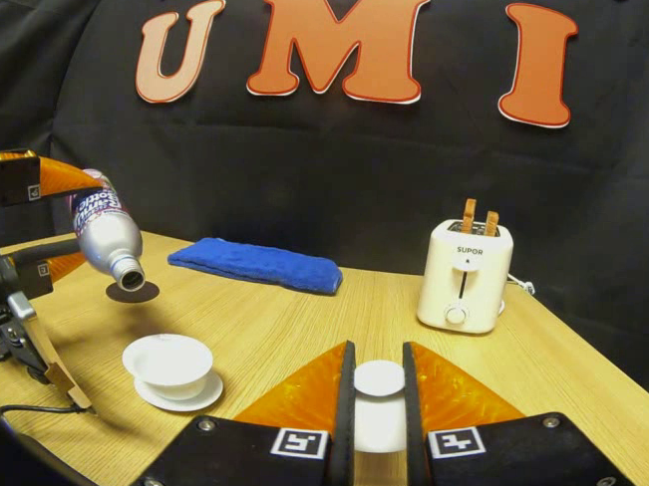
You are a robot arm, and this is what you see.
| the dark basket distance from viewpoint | no dark basket in this image |
| more distant of the worktop at [292, 328] / the surface at [189, 141] | the surface at [189, 141] |
| pixel of the blue cloth | [255, 265] |
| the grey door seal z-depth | grey door seal not visible |
| the surface at [548, 307] distance from lens | 56.5 cm |
